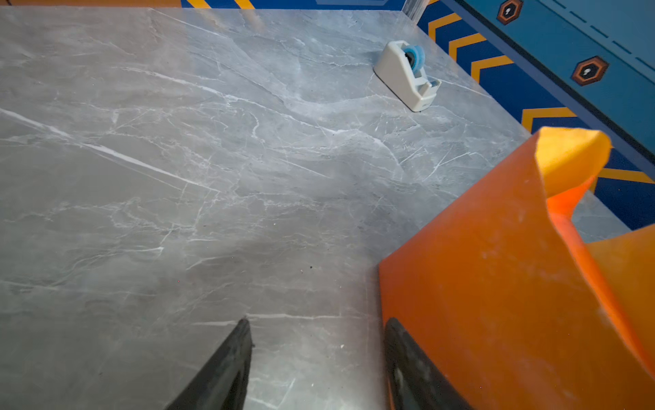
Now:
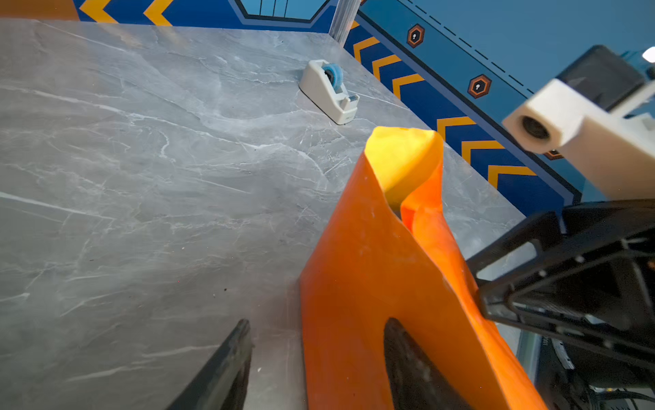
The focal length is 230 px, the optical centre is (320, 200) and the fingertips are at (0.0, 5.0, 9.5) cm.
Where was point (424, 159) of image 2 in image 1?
[572, 162]
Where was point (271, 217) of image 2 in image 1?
[349, 203]
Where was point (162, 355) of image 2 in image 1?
[262, 317]
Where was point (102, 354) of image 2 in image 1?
[217, 307]
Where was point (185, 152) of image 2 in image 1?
[272, 133]
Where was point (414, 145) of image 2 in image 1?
[568, 146]
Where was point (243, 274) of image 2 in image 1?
[325, 255]
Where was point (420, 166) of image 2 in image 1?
[566, 170]
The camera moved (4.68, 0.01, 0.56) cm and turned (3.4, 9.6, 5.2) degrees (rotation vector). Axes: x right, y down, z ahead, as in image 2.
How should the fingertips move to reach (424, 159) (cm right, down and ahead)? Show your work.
In image 1: (572, 162)
Lens distortion: small
Without the rotation = (572, 162) rotated by (-3.4, -9.6, -5.2) degrees = (495, 163)
Disparity in x = 495 − 424 = 71 px
Pixels from centre = 495 − 320 = 175 px
Depth = (focal length × move right − pixels from centre × move ahead) ÷ disparity = (230 × 4.68 − 175 × 0.56) ÷ 71 = (1076.4 − 98) ÷ 71 = 978.4 ÷ 71 = 13.8 cm
Right of the camera ≈ 6.2 cm
Down from the camera ≈ -2.3 cm
From the fingertips = (right, down, depth) − fingertips = (6.2, -2.3, 13.8) − (0.0, 5.0, 9.5) = (6.2, -7.3, 4.3) cm
Is that point where the fingertips would close? no
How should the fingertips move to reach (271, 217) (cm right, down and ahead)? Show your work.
In image 1: (349, 203)
Lens distortion: small
Without the rotation = (349, 203) rotated by (-3.4, -9.6, -5.2) degrees = (311, 216)
Disparity in x = 311 − 271 = 40 px
Pixels from centre = 311 − 320 = -9 px
Depth = (focal length × move right − pixels from centre × move ahead) ÷ disparity = (230 × 4.68 − (-9) × 0.56) ÷ 40 = (1076.4 − (-5.04)) ÷ 40 = 1081.44 ÷ 40 = 27.0 cm
Right of the camera = (x − centre x) × depth ÷ focal length = (271 − 320) × 27.0 ÷ 230 = -5.8 cm
Down from the camera = (y − centre y) × depth ÷ focal length = (217 − 200) × 27.0 ÷ 230 = 2.0 cm
From the fingertips = (right, down, depth) − fingertips = (-5.8, 2.0, 27.0) − (0.0, 5.0, 9.5) = (-5.8, -3.0, 17.5) cm
Is that point where the fingertips would close? no
